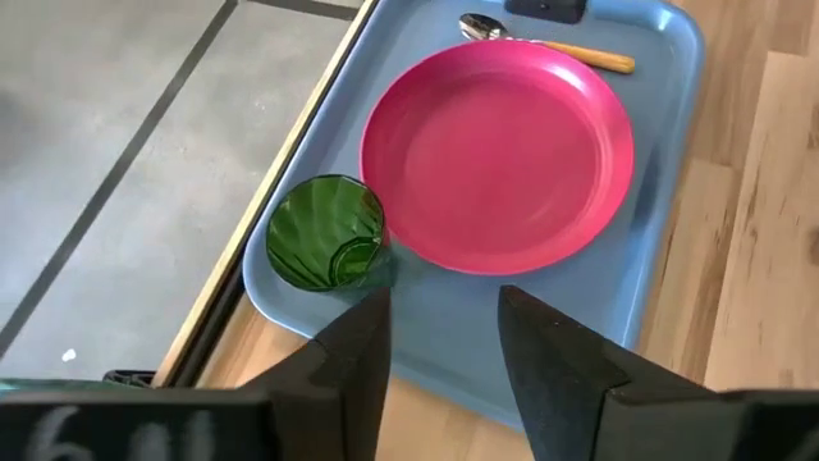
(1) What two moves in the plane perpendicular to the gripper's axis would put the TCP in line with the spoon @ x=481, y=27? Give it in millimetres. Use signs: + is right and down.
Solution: 66, -114
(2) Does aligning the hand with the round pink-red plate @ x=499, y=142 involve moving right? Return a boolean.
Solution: true
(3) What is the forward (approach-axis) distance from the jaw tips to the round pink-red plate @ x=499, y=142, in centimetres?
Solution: 32.8
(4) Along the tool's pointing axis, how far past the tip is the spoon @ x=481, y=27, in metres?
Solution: 0.413
